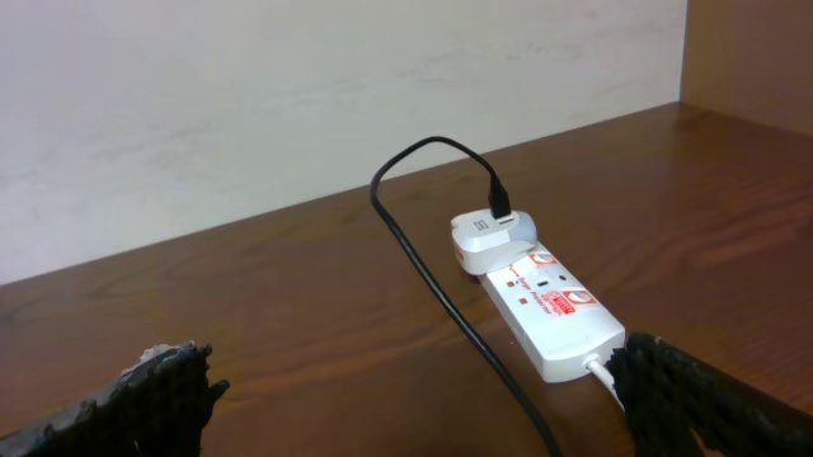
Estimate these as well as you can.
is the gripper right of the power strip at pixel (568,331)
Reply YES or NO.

NO.

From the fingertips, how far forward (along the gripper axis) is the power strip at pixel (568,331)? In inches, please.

5.9 in.

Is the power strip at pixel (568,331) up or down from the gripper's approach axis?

Down.

